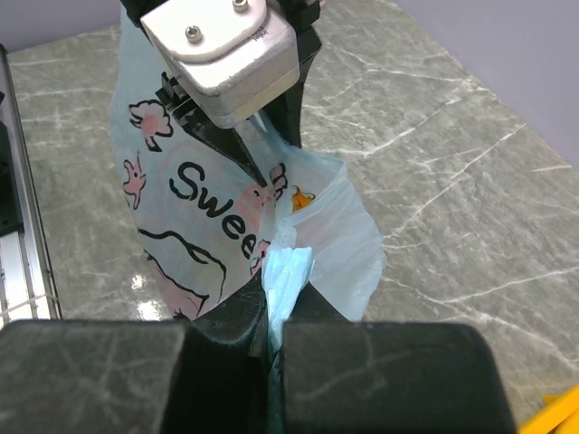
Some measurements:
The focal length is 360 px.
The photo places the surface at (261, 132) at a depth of 11 inches.
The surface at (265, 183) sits 11 inches from the camera.
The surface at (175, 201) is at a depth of 13 inches.
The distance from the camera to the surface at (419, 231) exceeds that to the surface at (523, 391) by 3 inches.
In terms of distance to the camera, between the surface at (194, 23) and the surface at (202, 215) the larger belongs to the surface at (202, 215).
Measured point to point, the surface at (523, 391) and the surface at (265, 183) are 14 inches apart.
